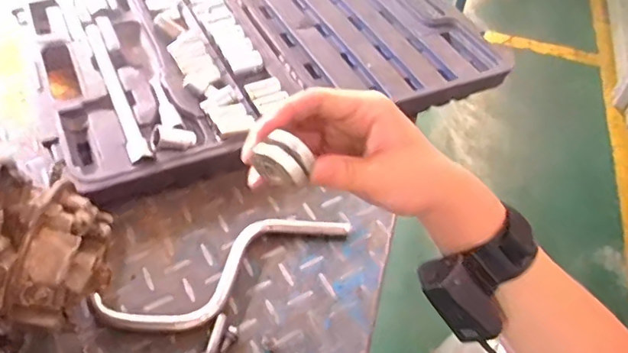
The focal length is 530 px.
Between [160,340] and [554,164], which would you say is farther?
[554,164]

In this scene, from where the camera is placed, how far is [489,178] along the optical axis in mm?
1686

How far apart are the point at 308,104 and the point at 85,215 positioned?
188 millimetres

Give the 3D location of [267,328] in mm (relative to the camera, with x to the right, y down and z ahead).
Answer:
(-39, 127, 448)

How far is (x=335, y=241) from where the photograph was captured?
20.24 inches

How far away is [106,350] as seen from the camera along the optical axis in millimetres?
426

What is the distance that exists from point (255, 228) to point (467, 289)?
0.22 meters

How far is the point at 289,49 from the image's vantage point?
0.69m

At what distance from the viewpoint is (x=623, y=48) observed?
208.5 cm

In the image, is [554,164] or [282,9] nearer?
[282,9]

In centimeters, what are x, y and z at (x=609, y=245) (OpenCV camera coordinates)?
(82.0, 19.2, 148.3)

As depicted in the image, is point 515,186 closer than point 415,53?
No

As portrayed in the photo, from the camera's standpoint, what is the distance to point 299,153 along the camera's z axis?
0.988 ft

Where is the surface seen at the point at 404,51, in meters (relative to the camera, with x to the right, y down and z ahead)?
(0.122, -0.168, 0.717)

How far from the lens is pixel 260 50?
66.2cm

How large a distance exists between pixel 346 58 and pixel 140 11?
0.29 m

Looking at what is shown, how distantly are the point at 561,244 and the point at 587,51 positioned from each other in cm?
113.2

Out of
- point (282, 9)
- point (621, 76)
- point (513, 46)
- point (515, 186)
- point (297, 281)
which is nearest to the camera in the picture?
point (297, 281)

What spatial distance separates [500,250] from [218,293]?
0.771 feet

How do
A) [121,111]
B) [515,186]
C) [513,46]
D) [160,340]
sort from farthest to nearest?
[513,46] > [515,186] > [121,111] > [160,340]

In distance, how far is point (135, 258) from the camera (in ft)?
1.61

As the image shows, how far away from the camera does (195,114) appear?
22.80 inches

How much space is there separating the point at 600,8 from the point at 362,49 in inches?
87.42
